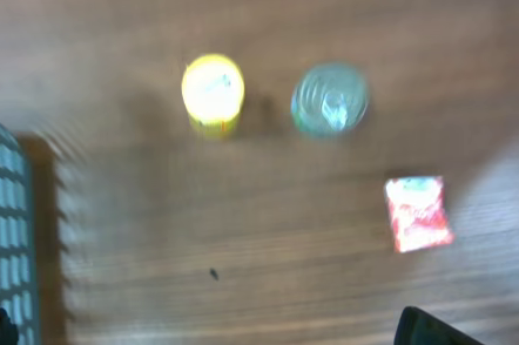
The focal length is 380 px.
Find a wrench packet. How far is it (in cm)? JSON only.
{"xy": [420, 228], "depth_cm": 38.6}
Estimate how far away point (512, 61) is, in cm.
42.8
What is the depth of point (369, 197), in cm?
42.1
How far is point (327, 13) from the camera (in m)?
0.444
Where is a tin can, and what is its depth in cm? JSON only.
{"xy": [211, 80], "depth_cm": 34.5}
